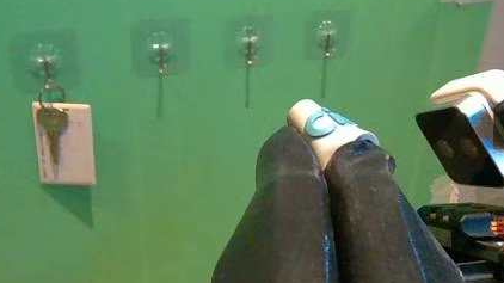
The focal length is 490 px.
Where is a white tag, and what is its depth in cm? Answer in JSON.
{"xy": [75, 170], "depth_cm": 44.9}
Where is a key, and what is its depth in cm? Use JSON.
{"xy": [54, 120], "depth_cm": 42.8}
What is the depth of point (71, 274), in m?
0.499
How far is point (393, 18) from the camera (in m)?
0.566
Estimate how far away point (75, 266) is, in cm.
49.8
